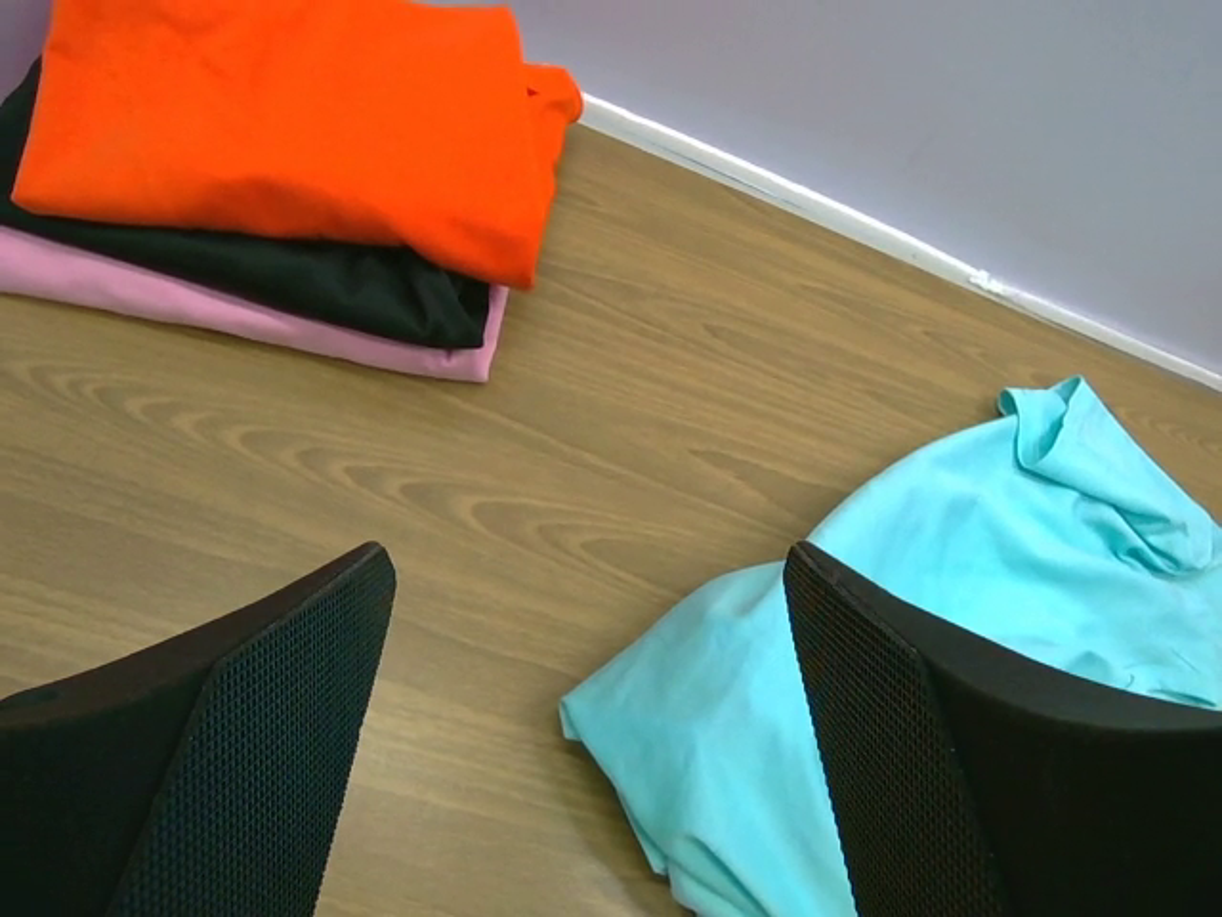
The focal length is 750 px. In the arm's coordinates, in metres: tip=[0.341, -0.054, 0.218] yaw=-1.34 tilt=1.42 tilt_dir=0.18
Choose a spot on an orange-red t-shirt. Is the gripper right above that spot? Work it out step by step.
Orange-red t-shirt: at (285, 115)
Going straight down, the gripper lands at: (456, 745)
Offset right in the picture ≈ -0.117 m
Offset up in the picture ≈ 0.255 m
Picture right, in the arm's axes = (cos(yaw), sin(yaw)) = (cos(-1.34), sin(-1.34)) = (0.229, -0.973)
Picture up, in the arm's axes = (-sin(yaw), cos(yaw)) = (0.973, 0.229)
Move = offset right × picture right + offset up × picture up = -0.117 × (0.229, -0.973) + 0.255 × (0.973, 0.229) = (0.221, 0.172) m
Target = tip + move = (0.341, -0.054) + (0.221, 0.172) = (0.562, 0.118) m
Distance to move = √(0.221² + 0.172²) = 0.280 m
Lined up (within 0.02 m)? 0.280 ≥ 0.02, so no
